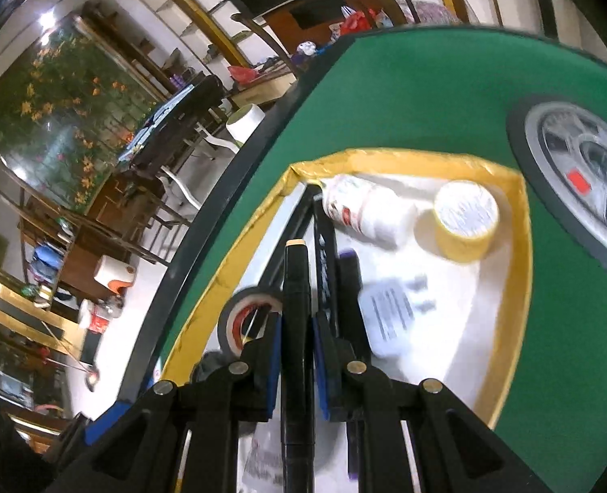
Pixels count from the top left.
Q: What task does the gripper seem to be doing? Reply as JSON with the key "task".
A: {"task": "picking up or putting down a black pen-like object at a tray"}
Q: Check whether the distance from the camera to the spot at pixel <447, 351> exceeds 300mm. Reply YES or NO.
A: NO
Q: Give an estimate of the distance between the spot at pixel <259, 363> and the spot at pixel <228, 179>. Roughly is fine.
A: 279mm
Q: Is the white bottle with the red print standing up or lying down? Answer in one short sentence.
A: The bottle is lying on its side.
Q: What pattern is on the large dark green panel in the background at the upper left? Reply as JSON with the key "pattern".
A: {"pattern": "orange and yellow flowers or leaves"}
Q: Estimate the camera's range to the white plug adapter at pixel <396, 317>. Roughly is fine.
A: 114mm
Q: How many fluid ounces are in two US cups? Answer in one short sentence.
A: Two US cups hold 16 US fluid ounces.
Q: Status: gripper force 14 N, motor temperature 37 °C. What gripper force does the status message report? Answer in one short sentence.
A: The reported gripper force is 14 N.
